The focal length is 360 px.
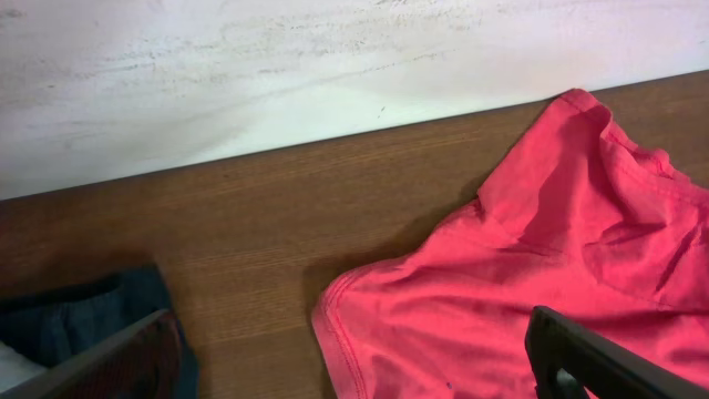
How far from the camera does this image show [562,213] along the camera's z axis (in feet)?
0.953

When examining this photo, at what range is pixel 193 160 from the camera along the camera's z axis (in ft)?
1.000

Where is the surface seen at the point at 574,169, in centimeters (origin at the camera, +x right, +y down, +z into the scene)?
(18.6, -2.7, 30.5)

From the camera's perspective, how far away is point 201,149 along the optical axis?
0.291m

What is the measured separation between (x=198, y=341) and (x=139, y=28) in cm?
21.7

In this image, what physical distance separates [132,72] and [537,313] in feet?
0.721

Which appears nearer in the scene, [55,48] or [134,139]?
[55,48]

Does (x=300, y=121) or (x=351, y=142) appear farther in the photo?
(x=351, y=142)

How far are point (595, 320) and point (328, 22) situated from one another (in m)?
0.286

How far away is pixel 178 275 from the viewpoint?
28.6 cm

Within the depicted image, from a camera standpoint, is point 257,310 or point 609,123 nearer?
point 257,310

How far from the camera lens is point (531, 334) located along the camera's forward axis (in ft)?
0.308

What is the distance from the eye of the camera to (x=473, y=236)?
0.286 meters

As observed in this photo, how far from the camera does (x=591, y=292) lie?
278 mm

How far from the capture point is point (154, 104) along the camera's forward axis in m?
0.224

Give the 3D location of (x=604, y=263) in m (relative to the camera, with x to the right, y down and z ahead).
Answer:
(0.198, 0.050, 0.283)

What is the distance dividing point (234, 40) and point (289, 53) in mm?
32
